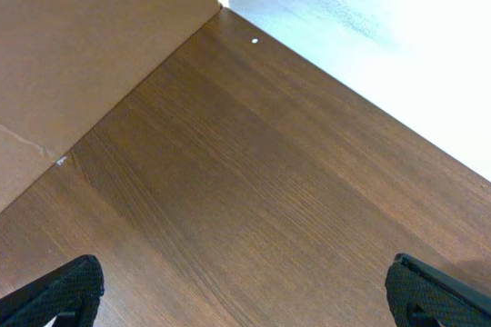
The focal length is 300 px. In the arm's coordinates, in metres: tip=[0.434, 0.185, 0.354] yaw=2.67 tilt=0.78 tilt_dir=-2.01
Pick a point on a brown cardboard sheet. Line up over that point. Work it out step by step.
Brown cardboard sheet: at (55, 55)
Going straight down, the gripper lands at: (255, 265)
Offset right in the image ≈ -0.268 m
Offset up in the image ≈ 0.263 m
Image right, in the arm's axes = (cos(yaw), sin(yaw)) = (cos(2.67), sin(2.67)) = (-0.891, 0.454)
Image up, in the arm's axes = (-sin(yaw), cos(yaw)) = (-0.454, -0.891)
Move = offset right × image right + offset up × image up = -0.268 × (-0.891, 0.454) + 0.263 × (-0.454, -0.891) = (0.119, -0.356) m
Goal = tip + move = (0.434, 0.185) + (0.119, -0.356) = (0.553, -0.171) m
Distance to move = √(0.119² + (-0.356)²) = 0.375 m
Lined up to begin with (within 0.02 m)? 0.375 ≥ 0.02, so no
